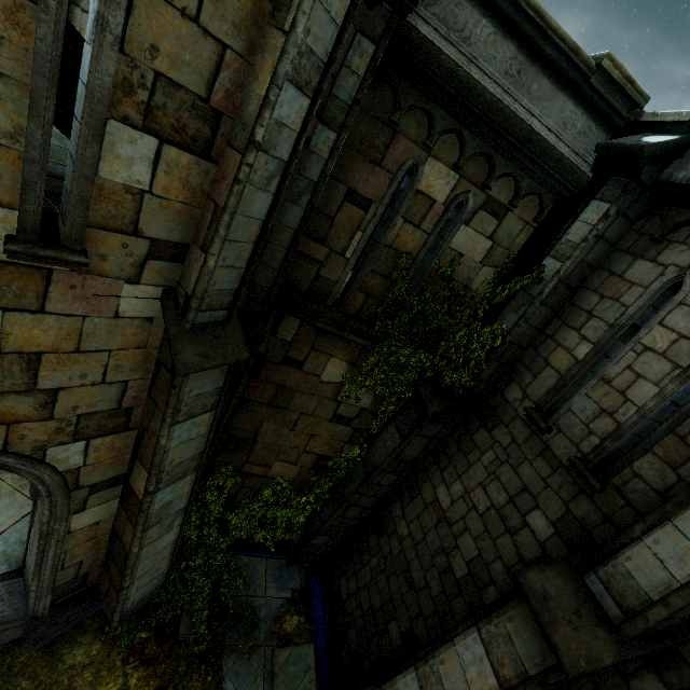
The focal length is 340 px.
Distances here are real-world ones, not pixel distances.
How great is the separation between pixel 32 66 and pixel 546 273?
235 inches

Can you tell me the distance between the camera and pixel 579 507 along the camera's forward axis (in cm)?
428

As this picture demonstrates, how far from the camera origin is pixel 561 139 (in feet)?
15.9

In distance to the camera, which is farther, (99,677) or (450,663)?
(99,677)

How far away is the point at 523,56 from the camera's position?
4316 mm

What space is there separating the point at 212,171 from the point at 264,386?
379cm

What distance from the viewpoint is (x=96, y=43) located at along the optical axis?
2.29 meters

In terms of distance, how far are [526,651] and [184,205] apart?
567 cm

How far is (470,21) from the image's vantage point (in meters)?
4.04

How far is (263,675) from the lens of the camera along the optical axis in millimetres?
6148

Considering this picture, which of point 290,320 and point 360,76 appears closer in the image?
point 360,76

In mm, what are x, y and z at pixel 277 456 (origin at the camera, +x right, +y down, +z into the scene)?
(-1376, 2279, 7047)

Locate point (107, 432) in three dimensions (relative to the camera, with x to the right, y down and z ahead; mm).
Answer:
(-2972, 1098, 4312)

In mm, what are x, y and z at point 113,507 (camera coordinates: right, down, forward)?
(-3467, 2432, 5172)

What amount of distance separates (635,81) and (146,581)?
10271mm

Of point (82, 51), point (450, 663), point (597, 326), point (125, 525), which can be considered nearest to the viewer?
point (82, 51)

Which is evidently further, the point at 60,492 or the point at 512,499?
the point at 512,499

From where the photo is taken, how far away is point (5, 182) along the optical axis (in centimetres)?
246

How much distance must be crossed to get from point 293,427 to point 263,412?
2.32 feet

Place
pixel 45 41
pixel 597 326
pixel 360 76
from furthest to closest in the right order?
pixel 597 326 > pixel 360 76 > pixel 45 41

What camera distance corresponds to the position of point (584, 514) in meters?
4.20

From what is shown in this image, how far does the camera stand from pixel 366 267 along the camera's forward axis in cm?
554

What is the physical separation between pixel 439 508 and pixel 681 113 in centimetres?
656
